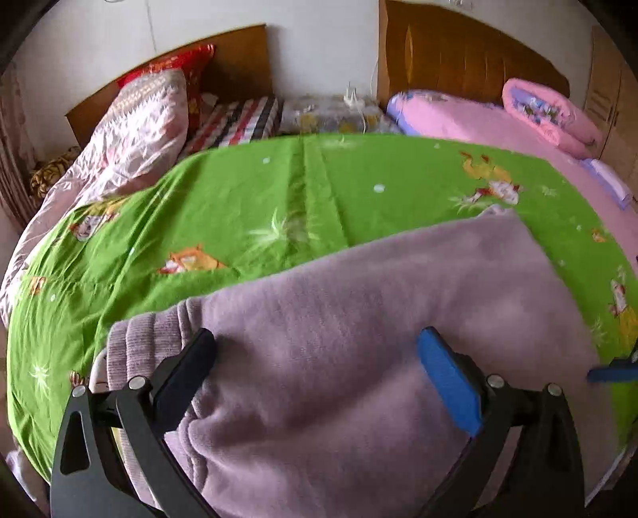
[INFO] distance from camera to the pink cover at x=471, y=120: 28.9 in.
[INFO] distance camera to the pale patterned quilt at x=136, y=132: 27.0 in.
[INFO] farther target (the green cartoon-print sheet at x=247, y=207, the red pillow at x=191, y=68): The red pillow.
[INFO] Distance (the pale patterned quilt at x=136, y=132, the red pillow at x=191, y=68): 17.4 in.
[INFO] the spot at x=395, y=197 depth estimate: 9.6 in.
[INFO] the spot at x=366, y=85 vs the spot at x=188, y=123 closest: The spot at x=188, y=123.
